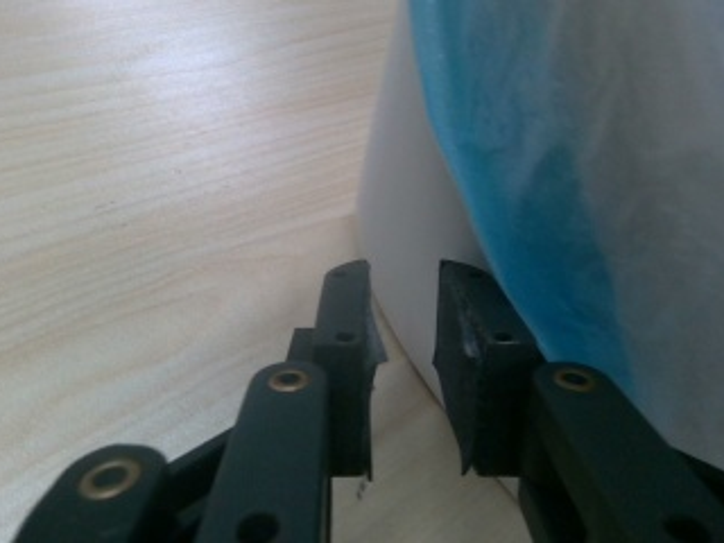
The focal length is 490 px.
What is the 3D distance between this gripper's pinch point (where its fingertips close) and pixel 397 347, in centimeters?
5.6

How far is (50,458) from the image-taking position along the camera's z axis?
128mm

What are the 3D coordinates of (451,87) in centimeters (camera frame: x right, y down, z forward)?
(1.5, -3.2, 8.5)

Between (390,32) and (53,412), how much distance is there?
0.787 ft

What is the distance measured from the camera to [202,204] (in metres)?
0.180

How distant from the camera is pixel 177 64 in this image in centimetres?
21.9

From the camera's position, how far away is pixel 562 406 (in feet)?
0.220

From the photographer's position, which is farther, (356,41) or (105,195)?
(356,41)

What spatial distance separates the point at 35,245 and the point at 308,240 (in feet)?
0.296

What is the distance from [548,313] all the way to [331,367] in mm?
43

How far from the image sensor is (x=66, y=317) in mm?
148

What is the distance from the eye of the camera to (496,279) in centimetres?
9.6

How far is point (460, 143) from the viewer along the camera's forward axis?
8.8cm

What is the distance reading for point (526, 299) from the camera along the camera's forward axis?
0.306ft

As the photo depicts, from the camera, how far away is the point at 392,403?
0.511 ft

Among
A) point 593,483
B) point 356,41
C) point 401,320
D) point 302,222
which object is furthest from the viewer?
point 356,41

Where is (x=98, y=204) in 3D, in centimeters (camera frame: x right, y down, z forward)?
(-9.3, -2.3, 17.1)

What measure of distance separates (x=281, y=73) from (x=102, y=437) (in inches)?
6.77

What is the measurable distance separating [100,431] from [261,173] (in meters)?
0.107

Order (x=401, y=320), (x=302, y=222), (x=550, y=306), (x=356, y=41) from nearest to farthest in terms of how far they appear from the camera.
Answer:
1. (x=550, y=306)
2. (x=401, y=320)
3. (x=302, y=222)
4. (x=356, y=41)

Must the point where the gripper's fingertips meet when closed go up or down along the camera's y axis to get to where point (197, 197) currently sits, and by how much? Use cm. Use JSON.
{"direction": "up", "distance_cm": 3.5}

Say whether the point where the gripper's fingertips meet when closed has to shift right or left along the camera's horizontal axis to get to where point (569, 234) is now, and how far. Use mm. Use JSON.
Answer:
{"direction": "right", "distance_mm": 28}

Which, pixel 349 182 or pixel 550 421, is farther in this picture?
pixel 349 182

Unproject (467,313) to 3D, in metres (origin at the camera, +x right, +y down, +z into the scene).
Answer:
(0.019, 0.008, 0.089)

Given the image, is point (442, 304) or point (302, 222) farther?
point (302, 222)

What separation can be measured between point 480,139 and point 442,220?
0.023m

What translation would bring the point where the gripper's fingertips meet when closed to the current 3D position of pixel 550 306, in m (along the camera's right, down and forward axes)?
(0.027, -0.001, -0.021)
